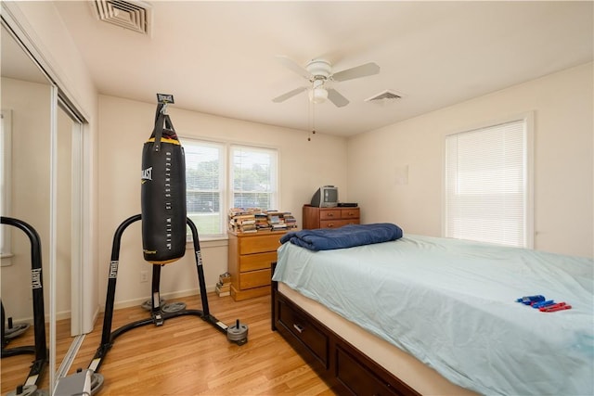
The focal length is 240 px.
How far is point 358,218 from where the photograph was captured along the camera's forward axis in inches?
167

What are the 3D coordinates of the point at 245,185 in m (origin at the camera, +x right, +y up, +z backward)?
(-0.79, 0.19, -3.72)

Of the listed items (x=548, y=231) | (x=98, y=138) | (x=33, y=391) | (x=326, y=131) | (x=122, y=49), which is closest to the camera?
(x=33, y=391)

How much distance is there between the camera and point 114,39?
72.6 inches

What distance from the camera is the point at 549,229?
91.4 inches

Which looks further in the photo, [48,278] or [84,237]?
[84,237]

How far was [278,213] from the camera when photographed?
11.6ft

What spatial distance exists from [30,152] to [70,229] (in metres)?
1.04

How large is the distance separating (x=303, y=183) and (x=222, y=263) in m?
1.85

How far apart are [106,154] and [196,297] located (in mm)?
2061

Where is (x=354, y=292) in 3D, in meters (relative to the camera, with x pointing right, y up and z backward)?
(0.34, -0.57, -1.44)

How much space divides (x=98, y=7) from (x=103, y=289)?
2.76 metres

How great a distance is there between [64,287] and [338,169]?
4.01m

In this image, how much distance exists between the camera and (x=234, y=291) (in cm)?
312

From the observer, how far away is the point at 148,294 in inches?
118

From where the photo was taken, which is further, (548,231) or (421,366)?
(548,231)

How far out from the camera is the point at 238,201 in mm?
3670

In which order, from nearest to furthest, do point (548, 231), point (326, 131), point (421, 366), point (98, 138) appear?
point (421, 366)
point (548, 231)
point (98, 138)
point (326, 131)

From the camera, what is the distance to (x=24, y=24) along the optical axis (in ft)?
3.67

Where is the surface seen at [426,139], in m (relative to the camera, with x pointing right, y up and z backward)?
(1.81, 0.82, -3.38)

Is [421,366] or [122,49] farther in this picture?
[122,49]

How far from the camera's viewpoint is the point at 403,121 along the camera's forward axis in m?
3.69

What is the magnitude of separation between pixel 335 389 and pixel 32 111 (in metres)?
2.48
